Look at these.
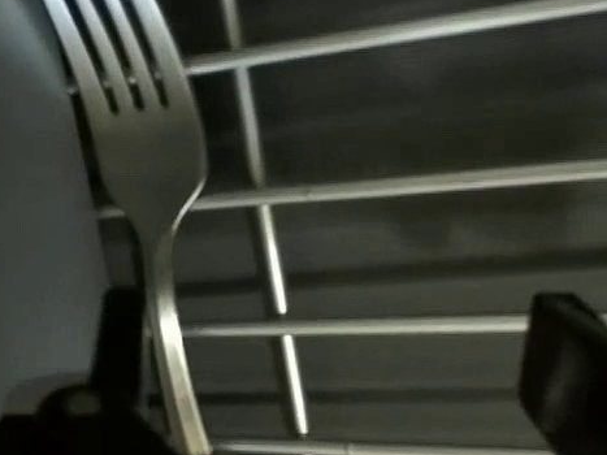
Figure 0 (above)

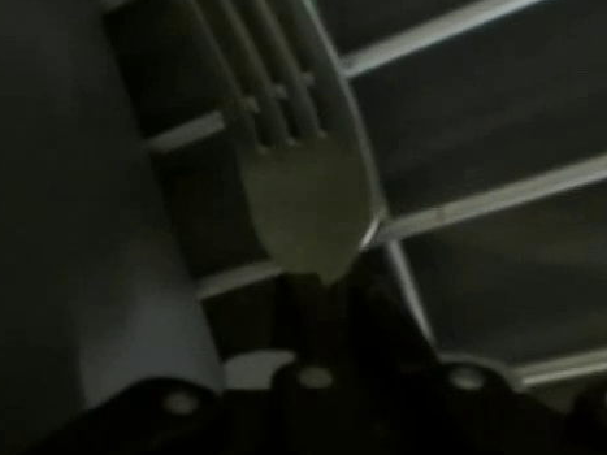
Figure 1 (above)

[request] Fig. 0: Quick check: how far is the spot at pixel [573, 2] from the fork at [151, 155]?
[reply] 9.3 centimetres or so.
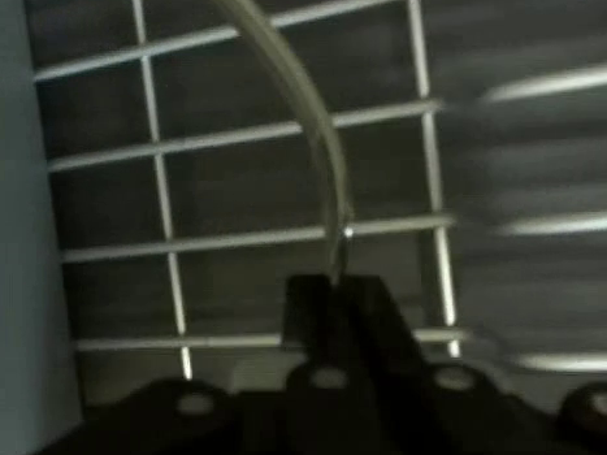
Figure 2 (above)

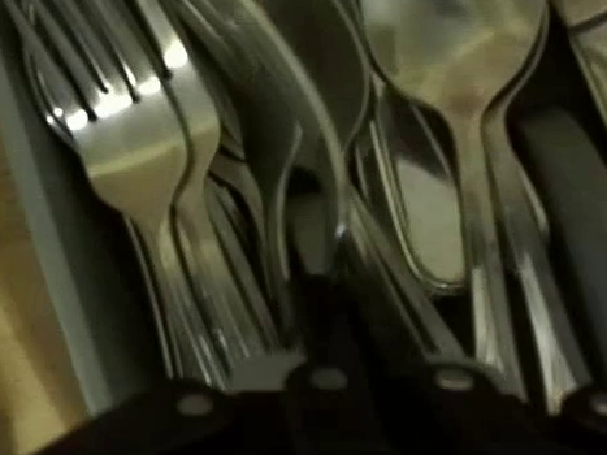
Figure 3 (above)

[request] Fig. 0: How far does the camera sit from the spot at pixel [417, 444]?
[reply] Looks like 23.7 centimetres.
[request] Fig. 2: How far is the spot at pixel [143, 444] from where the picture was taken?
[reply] Estimated at 10.9 centimetres.
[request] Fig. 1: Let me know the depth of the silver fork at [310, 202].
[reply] Looks like 18.0 centimetres.
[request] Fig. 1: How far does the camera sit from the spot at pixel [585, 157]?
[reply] That's 18.0 centimetres.
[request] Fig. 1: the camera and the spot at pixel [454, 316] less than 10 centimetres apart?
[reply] no
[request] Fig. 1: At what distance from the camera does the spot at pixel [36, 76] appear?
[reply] Looks like 15.8 centimetres.
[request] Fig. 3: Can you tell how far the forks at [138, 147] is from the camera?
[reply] 22.1 centimetres from the camera.
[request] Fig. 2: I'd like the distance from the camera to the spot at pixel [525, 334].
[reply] I'd estimate 28.3 centimetres.
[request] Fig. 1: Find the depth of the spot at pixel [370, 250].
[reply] I'd estimate 19.2 centimetres.
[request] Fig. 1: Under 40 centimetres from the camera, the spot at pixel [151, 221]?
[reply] yes
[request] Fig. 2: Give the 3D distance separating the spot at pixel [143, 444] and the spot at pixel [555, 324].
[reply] Roughly 19.2 centimetres.
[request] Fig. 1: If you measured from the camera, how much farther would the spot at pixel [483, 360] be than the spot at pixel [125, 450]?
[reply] It's 8.4 centimetres deeper.
